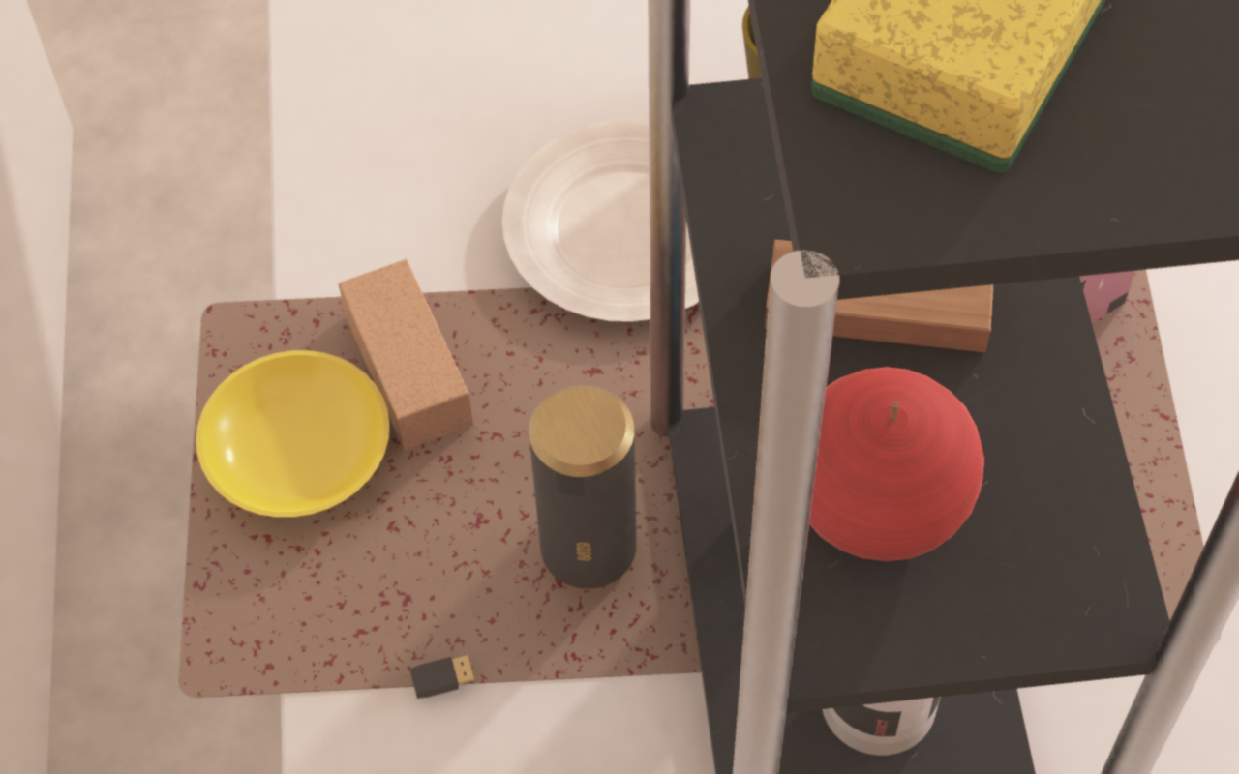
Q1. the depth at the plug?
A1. 3.8 feet.

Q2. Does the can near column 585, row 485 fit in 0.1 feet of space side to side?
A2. No.

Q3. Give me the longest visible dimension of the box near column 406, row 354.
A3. 0.3 feet.

